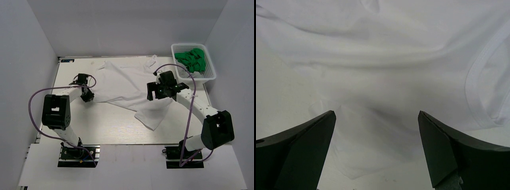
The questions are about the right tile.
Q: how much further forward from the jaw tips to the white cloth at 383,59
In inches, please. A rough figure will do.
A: 4 inches.
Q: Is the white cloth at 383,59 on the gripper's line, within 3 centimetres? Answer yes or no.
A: Yes.
